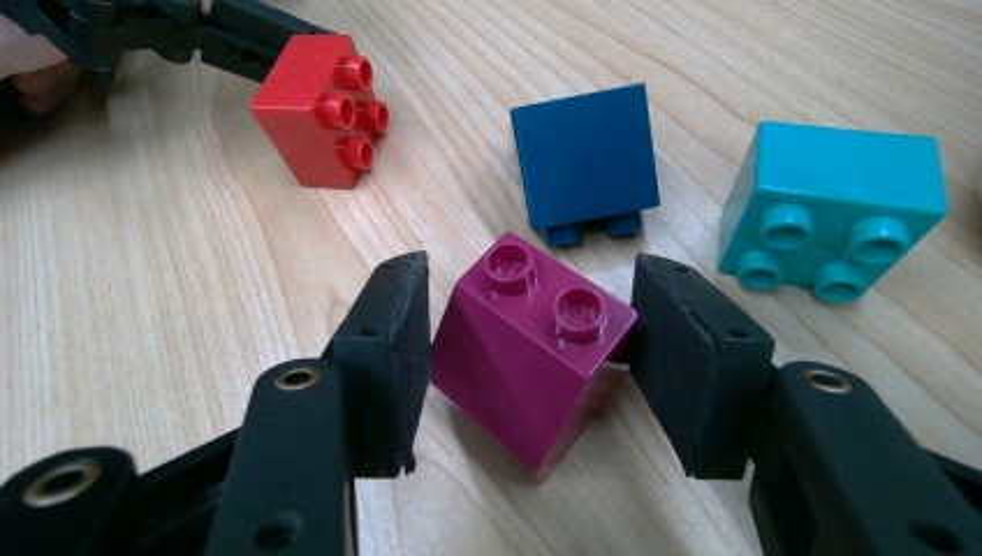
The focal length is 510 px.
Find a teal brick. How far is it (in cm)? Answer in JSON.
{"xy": [834, 202], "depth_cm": 9.3}
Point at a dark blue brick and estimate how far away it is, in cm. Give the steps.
Location: (584, 158)
Endpoints: (521, 180), (653, 156)
Size in pixels = √((653 - 521)² + (180 - 156)²) = 134 px
True size ≈ 3.1 cm
Depth = focal length · true size / size in pixels = 510 · 3.1 / 134 = 11.8 cm
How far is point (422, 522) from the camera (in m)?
0.103
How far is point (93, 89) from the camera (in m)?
0.206
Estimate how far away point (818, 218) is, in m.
0.097
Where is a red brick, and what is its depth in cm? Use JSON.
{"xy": [313, 114], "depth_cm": 13.0}
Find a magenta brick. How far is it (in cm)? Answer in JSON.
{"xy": [526, 353], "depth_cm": 7.7}
